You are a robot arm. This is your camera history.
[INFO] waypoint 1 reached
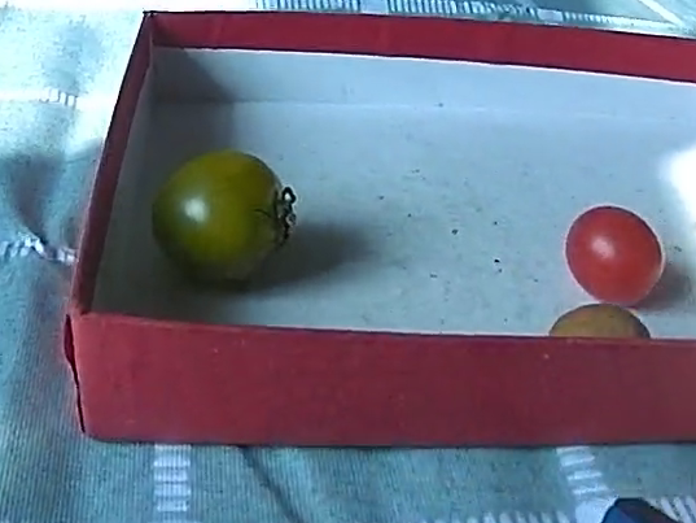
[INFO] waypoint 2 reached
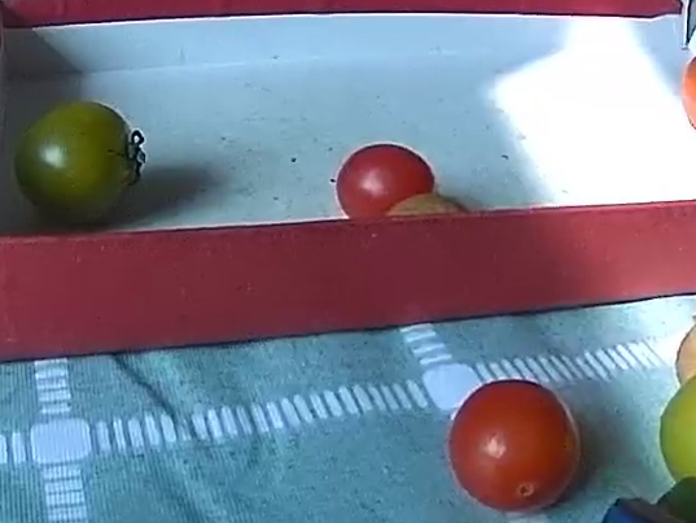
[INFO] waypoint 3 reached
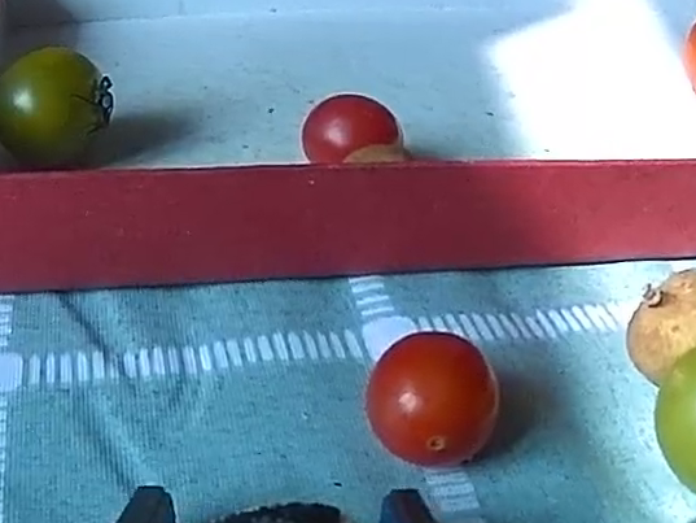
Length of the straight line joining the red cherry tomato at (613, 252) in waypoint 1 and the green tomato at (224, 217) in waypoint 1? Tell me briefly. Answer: Straight line: 10.2 centimeters.
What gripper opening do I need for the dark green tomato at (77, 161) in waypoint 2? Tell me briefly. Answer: Something like 3.3 centimeters.
